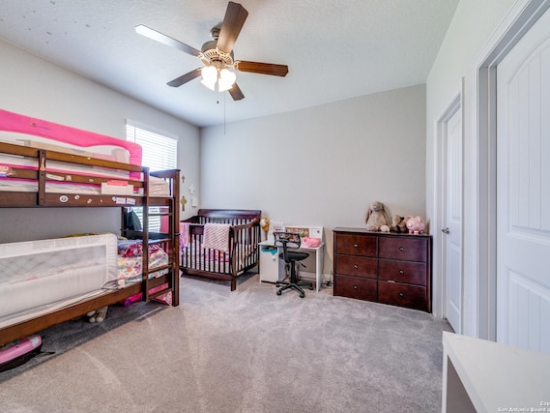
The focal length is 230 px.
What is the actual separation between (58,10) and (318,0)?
1.99 m

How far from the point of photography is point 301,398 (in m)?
1.35

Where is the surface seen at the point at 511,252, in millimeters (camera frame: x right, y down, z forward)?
(1245, 244, 1208)

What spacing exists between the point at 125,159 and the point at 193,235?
1393 mm

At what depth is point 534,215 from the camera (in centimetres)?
106

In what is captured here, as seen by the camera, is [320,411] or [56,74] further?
[56,74]

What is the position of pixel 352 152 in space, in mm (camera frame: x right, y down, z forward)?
(1106, -776, 3256)

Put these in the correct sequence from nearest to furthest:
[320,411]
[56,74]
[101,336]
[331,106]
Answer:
1. [320,411]
2. [101,336]
3. [56,74]
4. [331,106]

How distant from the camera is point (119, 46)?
6.95ft

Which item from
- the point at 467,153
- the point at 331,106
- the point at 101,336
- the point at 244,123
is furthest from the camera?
the point at 244,123

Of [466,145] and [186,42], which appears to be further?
[186,42]

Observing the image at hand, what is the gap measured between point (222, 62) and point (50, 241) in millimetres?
1923

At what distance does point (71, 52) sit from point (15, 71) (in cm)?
51

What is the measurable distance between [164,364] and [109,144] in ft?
7.50

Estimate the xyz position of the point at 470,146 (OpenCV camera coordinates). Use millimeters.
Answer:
(1279, -393, 1502)

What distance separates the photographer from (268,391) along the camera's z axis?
140cm

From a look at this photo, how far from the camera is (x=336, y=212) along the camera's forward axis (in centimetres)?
336

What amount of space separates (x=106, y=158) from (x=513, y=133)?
2.96 meters

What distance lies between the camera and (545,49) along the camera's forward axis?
1005 millimetres

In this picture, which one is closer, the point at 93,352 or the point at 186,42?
the point at 93,352

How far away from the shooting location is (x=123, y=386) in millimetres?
1416

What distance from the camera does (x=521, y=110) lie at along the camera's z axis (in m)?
1.15

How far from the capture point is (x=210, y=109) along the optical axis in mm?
3545
